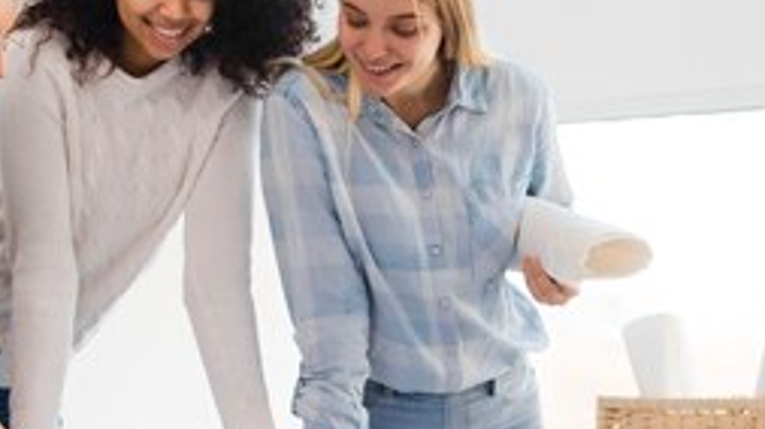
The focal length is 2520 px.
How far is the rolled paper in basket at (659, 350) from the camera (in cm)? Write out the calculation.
Endpoints: (651, 313), (667, 399)
Physical size ≈ 12.1 cm
Apparent size = √((667 - 651)² + (399 - 313)²) = 87 px
Distance from the camera = focal length × physical size / apparent size = 2520 × 12.1 / 87 = 350.5 cm
